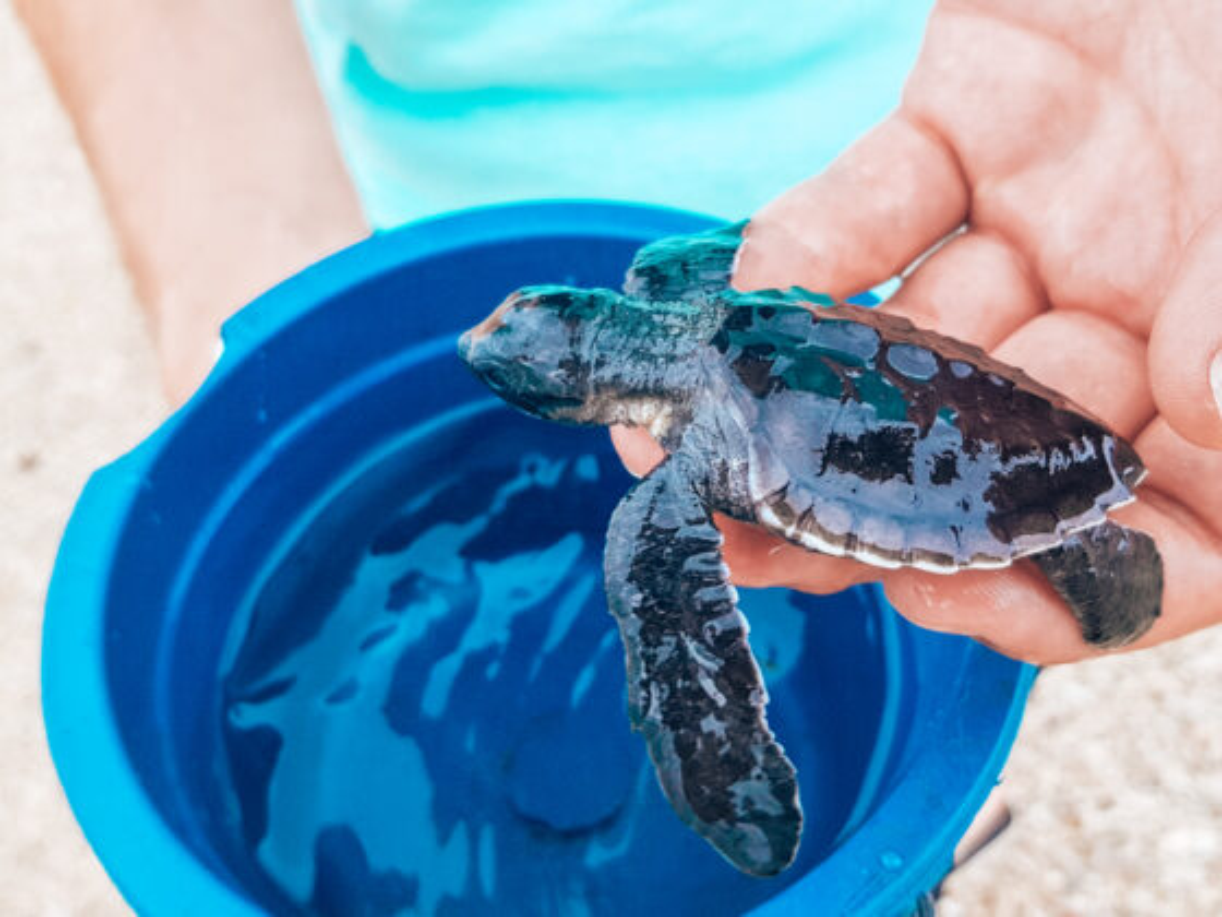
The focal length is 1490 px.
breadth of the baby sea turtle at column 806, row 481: 7.3 centimeters
